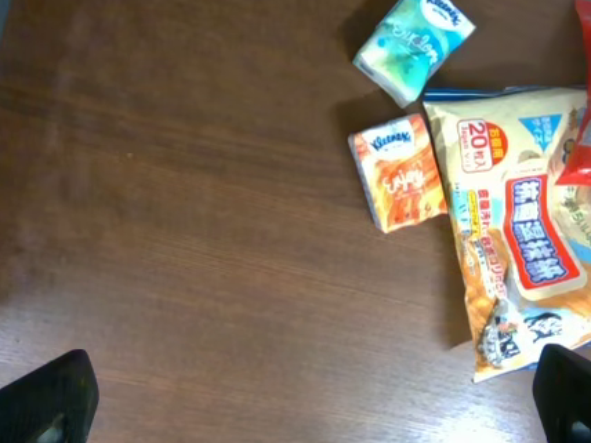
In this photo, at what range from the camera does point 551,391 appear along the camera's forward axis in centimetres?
8.7

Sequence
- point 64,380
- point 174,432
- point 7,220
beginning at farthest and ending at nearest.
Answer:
1. point 174,432
2. point 7,220
3. point 64,380

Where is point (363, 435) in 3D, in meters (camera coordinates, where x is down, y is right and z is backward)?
(0.173, 0.056, -0.361)

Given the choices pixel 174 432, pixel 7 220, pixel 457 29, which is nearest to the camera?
pixel 457 29

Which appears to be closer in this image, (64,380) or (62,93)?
(64,380)

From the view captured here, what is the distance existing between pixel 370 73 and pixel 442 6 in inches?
2.68

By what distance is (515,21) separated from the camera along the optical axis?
338 millimetres

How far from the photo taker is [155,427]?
1.153 feet

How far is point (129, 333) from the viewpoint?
1.128 ft

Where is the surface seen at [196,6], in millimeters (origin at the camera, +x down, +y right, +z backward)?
(-156, -71, -325)

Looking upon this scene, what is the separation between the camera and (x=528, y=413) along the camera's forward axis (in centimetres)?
36.8

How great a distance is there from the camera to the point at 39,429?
8.0cm

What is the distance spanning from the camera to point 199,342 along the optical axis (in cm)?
34.7

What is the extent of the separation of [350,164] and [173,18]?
16.7 centimetres

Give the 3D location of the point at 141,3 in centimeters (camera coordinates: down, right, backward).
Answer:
(-15.6, -11.0, -32.3)

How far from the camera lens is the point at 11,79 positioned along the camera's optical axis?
32.3cm

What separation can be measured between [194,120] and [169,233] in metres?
0.086

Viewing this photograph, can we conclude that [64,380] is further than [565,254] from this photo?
No

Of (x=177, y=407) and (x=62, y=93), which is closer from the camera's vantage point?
(x=62, y=93)

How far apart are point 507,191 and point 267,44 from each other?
20.9 centimetres

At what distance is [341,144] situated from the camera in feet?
1.113

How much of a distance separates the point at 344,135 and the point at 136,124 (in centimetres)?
15.3

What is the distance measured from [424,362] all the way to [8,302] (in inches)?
12.55
